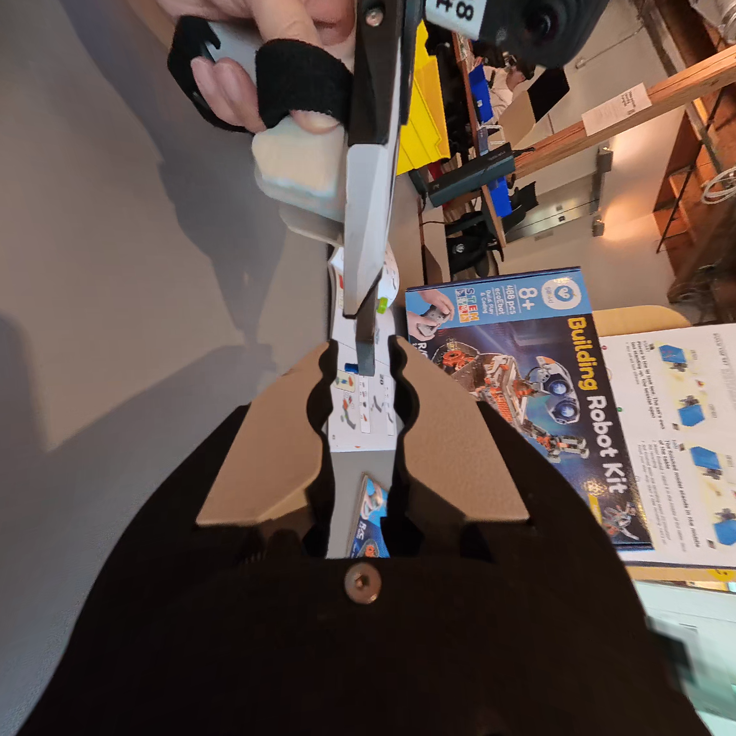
1. Depth to the point at 280,246, please. (Unit: inches) No need to be exact.
10
2. Camera distance of the point at 617,368, in inches? No need to be exact.
17
3. how much behind the point at 733,396 is the point at 488,209
(Unit: inches) No need to be exact.
70
4. distance the point at 488,209 and the point at 280,246
(Unit: inches) No need to be exact.
92
5. how far is it the point at 350,486 to the point at 617,368
(Unit: inches) No need to be exact.
16
6. Relative to the camera, is the point at 558,316 nearer than the point at 374,38?
No
7. Estimate the true distance between the point at 733,396 and the point at 374,38. (Unit: inches) No need to be exact.
22
8. Check: the point at 350,486 nearer than 5 inches to camera?
No
